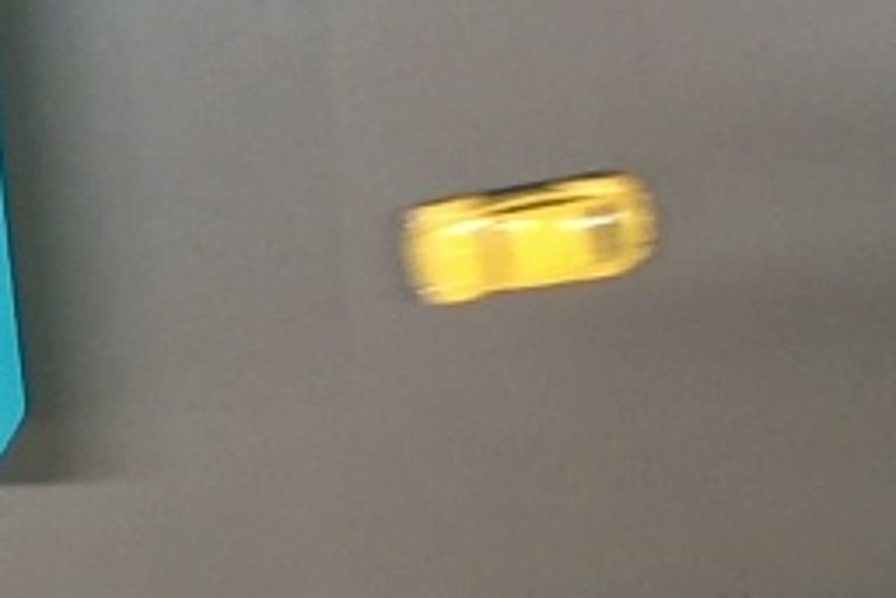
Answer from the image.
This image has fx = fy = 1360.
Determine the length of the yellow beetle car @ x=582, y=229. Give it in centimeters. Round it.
11 cm
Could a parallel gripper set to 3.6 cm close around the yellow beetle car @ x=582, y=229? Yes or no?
No
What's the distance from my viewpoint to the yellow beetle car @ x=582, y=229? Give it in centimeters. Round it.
62 cm
